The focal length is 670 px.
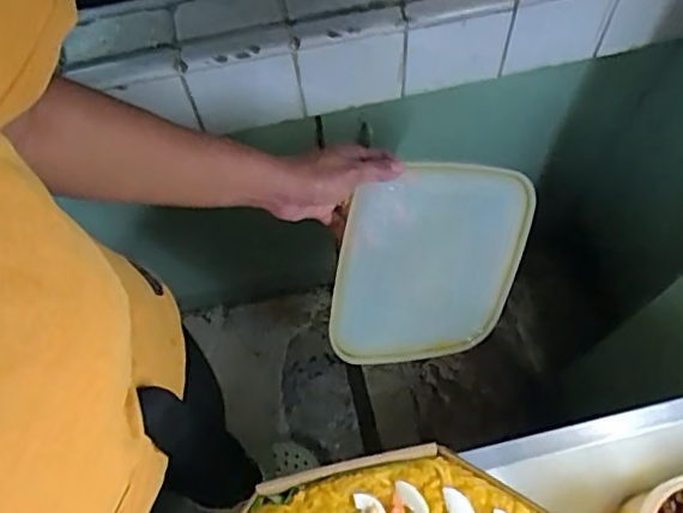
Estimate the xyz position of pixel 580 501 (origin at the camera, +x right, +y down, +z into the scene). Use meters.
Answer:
(0.209, 0.214, 0.584)

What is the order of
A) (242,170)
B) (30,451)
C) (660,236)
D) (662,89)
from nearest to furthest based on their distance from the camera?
(30,451) < (242,170) < (662,89) < (660,236)

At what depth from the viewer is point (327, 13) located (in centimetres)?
67.0

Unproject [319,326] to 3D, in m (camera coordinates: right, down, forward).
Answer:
(-0.046, 0.145, 1.386)

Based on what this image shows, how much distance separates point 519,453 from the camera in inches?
22.62

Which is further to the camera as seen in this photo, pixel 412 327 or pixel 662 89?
pixel 662 89

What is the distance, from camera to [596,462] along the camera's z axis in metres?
0.579

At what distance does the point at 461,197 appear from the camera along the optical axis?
2.162 ft

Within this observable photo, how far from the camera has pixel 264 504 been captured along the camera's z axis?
0.539 meters

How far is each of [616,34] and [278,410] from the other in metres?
0.930

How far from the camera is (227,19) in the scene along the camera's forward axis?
0.683m

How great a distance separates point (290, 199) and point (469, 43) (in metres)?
0.294

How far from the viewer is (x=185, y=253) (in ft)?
4.386

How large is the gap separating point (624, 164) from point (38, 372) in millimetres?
1042

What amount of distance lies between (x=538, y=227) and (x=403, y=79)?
2.165ft

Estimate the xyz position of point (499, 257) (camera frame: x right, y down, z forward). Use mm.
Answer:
(167, 1, 709)

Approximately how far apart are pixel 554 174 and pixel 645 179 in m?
0.160

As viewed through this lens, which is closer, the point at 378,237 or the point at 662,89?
the point at 378,237

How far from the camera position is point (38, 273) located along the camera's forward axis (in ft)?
0.913

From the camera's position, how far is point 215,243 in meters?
1.310

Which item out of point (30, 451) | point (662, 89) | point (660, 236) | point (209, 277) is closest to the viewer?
point (30, 451)

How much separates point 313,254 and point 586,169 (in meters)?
0.515
